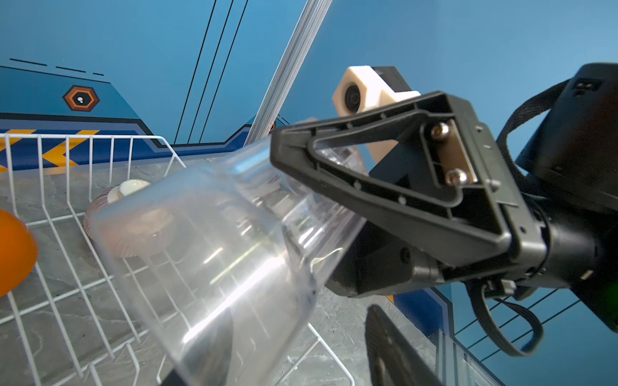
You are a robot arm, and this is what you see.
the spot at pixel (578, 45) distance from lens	44.1 cm.
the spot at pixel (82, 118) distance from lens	39.8 cm.
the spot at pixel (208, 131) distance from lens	64.7 cm.
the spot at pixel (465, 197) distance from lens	8.7 cm.
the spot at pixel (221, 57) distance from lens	53.1 cm.
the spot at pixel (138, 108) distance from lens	46.3 cm.
